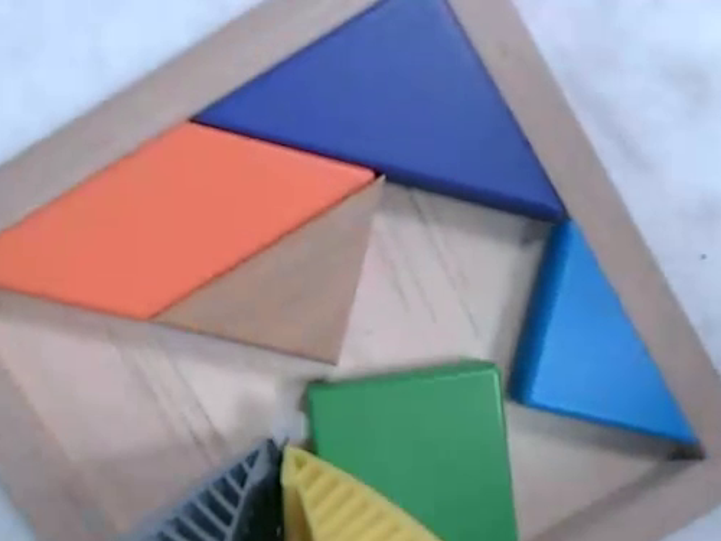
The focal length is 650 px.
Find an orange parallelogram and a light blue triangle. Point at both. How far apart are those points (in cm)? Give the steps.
Orange parallelogram: pixel (152, 215), depth: about 11.2 cm
Light blue triangle: pixel (586, 346), depth: about 11.7 cm
Offset across the image: about 8.0 cm
Depth offset = 11.7 - 11.2 = 0.5 cm
Straight-line distance = sqrt(offset across the image^2 + depth offset^2) = sqrt(8.0^2 + 0.5^2) = 8.0 cm
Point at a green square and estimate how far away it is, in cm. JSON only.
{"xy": [413, 447], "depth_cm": 12.0}
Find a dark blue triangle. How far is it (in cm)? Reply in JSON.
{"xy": [398, 108], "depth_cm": 11.2}
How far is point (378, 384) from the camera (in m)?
0.119
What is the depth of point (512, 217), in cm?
12.3
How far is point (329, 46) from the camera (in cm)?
11.1
